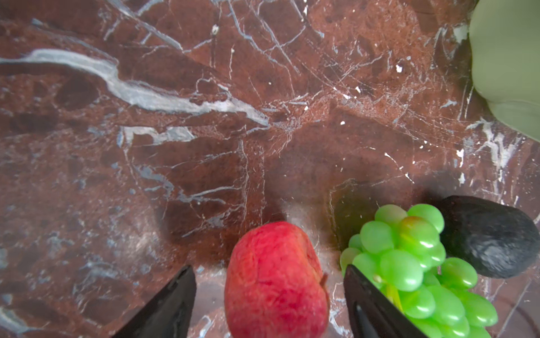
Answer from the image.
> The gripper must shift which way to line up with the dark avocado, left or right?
right
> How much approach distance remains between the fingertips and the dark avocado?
3.4 centimetres
